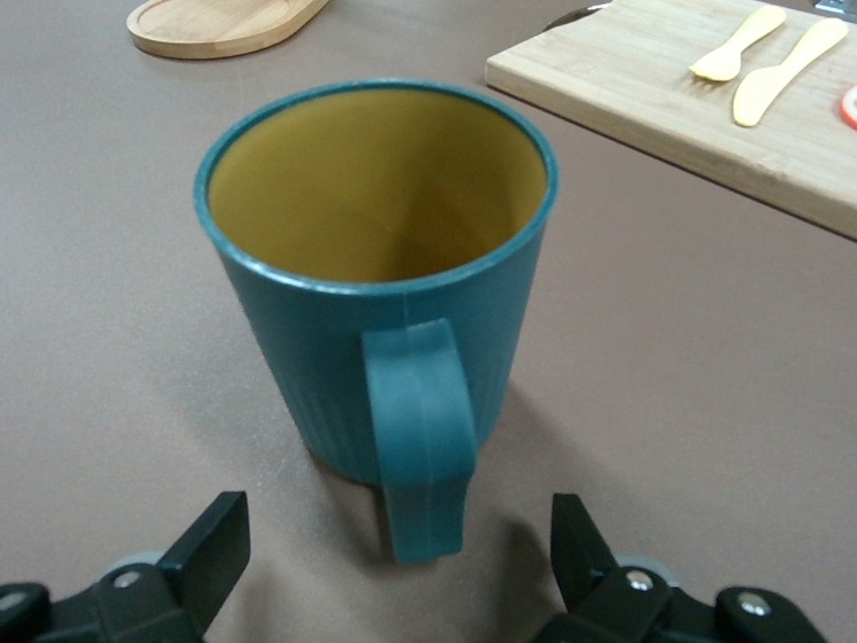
**Question:** Determine how far the end effector tips are from the cutting board seen at x=608, y=70. Measure in centimeters. Number only.
**Answer:** 31.1

**Question:** Which gripper-frame move puts the fingers right at the cup seen at x=372, y=213? Measure in centimeters. Number only. Count right and up and forward as positive.
**Answer:** (-1.0, +9.9, +2.0)

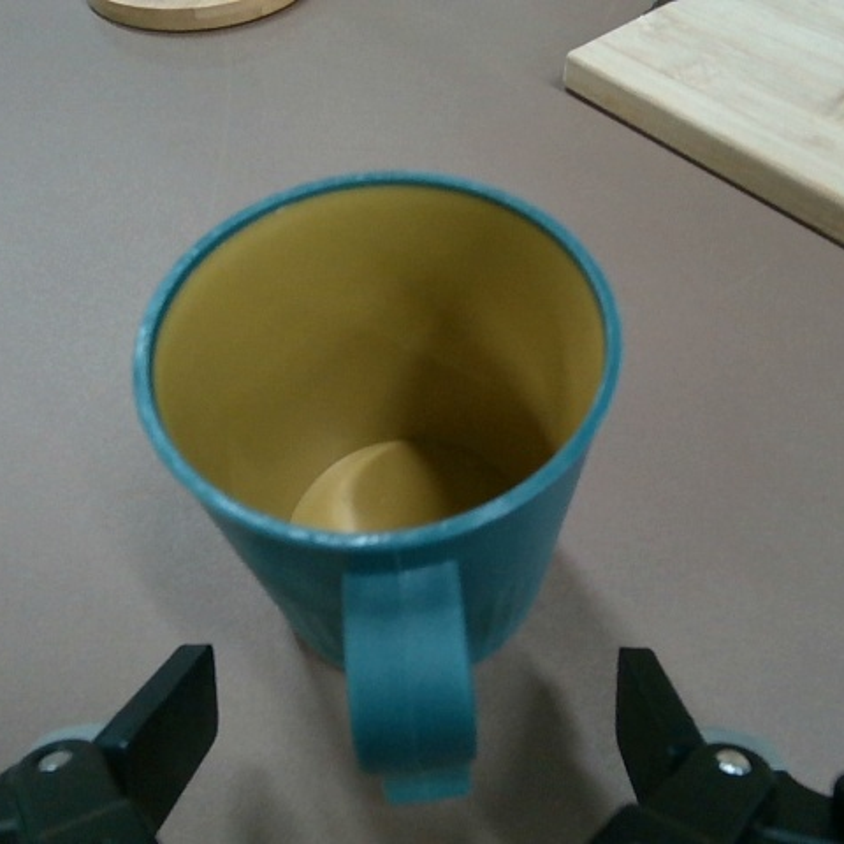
**Question:** Determine how far the end effector tips are from the cup seen at x=377, y=361. Measure in centimeters. Number only.
**Answer:** 8.4

**Question:** Which gripper-frame move puts the fingers right at the cutting board seen at x=737, y=83? Measure in centimeters. Number only. Count right and up and forward as positive.
**Answer:** (+13.7, +20.7, +16.4)

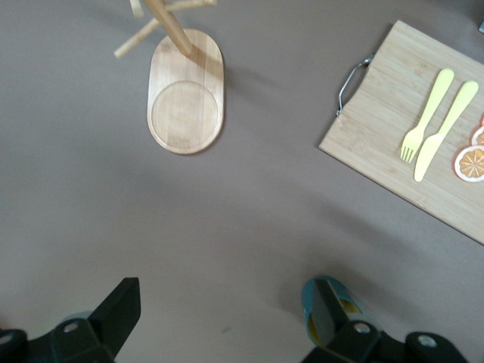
**Question:** Determine how far the end effector tips are from the cutting board seen at x=365, y=136. Measure in centimeters. Number only.
**Answer:** 40.1

